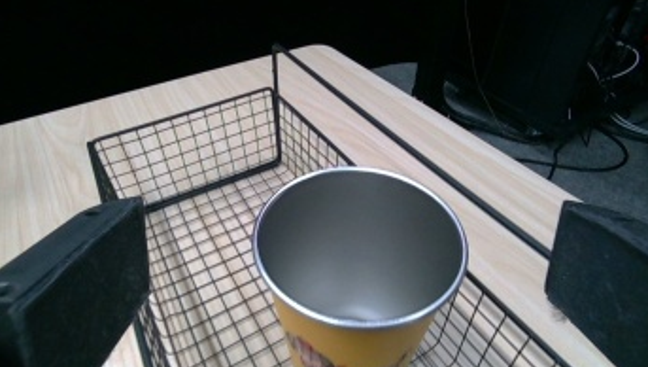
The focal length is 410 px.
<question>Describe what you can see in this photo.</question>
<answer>A yellow cup with a silvery interior is in view over a black wire basket on a light wood table. Dark gripper fingers show at the left and right edges. The background is mostly dark, with some cables over a grey floor at the upper right.</answer>
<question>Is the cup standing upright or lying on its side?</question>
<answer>The cup is upright, with its open top facing up.</answer>
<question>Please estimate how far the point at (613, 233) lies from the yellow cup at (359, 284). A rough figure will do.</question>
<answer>~188 mm.</answer>
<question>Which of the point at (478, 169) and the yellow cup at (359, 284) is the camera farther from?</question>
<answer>The point at (478, 169).</answer>
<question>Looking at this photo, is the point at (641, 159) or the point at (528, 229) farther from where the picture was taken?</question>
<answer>The point at (641, 159).</answer>
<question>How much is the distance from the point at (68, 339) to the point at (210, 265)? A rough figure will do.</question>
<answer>~239 mm.</answer>
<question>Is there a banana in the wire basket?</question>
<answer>No, there isn't.</answer>
